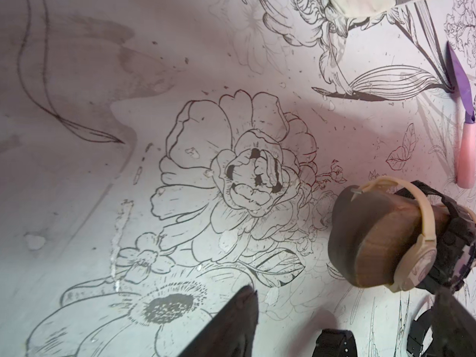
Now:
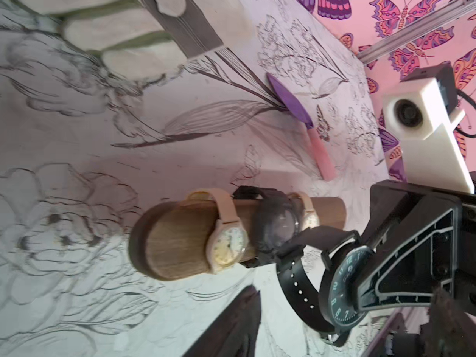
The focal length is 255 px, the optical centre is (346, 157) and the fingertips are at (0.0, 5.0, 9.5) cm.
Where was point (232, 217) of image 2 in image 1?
[431, 234]
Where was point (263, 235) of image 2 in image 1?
[451, 266]
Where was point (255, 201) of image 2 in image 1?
[444, 216]
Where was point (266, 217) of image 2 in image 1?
[456, 244]
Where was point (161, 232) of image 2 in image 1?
[374, 235]
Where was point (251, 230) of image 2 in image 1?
[437, 253]
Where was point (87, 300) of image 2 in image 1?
[259, 246]
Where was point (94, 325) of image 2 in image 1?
[258, 272]
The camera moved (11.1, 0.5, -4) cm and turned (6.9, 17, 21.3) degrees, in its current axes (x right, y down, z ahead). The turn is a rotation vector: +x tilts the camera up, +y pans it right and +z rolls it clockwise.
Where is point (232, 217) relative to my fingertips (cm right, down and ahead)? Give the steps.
Match in image 1: (431, 234)
Lens distortion: small
Corrected for the turn = (431, 234) rotated by (-6.9, -17, -21.3) degrees = (382, 240)
Shift in x = 382 − 232 = 150 px
Pixels from centre = 382 − 346 = 36 px
Depth = (focal length × move right − pixels from centre × move ahead) / shift = (255 × 11.1 − 36 × (-4)) / 150 = (2830.5 − (-144)) / 150 = 2974.5 / 150 = 19.8 cm
Right of the camera ≈ -8.9 cm
Down from the camera ≈ 4.3 cm
Offset = (right, down, depth) − fingertips = (-8.9, 4.3, 19.8) − (0.0, 5.0, 9.5) = (-8.9, -0.7, 10.3) cm
Between the fingers? no
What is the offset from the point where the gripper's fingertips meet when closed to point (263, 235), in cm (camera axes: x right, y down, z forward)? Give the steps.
Match in image 1: (451, 266)
Lens distortion: small
Corrected for the turn = (451, 266) rotated by (-6.9, -17, -21.3) degrees = (410, 260)
Shift in x = 410 − 263 = 147 px
Pixels from centre = 410 − 346 = 64 px
Depth = (focal length × move right − pixels from centre × move ahead) / shift = (255 × 11.1 − 64 × (-4)) / 147 = (2830.5 − (-256)) / 147 = 3086.5 / 147 = 21.0 cm
Right of the camera ≈ -6.8 cm
Down from the camera ≈ 6.0 cm
Offset = (right, down, depth) − fingertips = (-6.8, 6.0, 21.0) − (0.0, 5.0, 9.5) = (-6.8, 1.0, 11.5) cm
Between the fingers? no
